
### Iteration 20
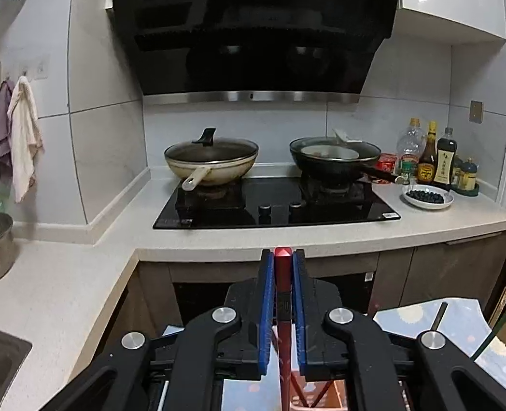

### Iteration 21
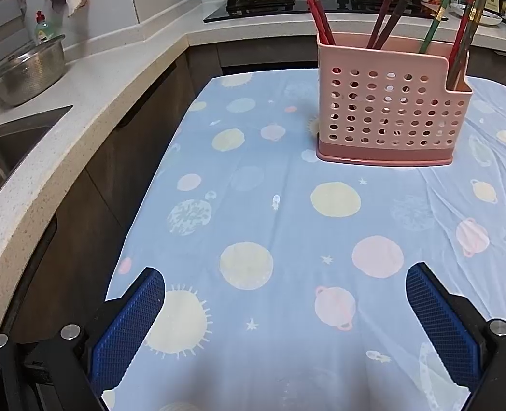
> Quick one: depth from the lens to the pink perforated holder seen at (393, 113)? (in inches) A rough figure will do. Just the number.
11
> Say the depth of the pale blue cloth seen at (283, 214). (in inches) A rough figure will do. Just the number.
12
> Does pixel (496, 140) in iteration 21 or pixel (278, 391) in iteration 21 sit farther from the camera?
pixel (496, 140) in iteration 21
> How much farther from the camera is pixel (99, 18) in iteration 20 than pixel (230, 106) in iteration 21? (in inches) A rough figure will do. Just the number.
7
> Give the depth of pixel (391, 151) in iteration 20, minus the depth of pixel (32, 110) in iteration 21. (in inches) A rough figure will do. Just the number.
29
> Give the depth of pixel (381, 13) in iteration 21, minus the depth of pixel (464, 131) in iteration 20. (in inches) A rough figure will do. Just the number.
-33
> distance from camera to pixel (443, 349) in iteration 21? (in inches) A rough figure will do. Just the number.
3
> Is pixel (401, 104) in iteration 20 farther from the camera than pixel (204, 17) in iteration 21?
yes
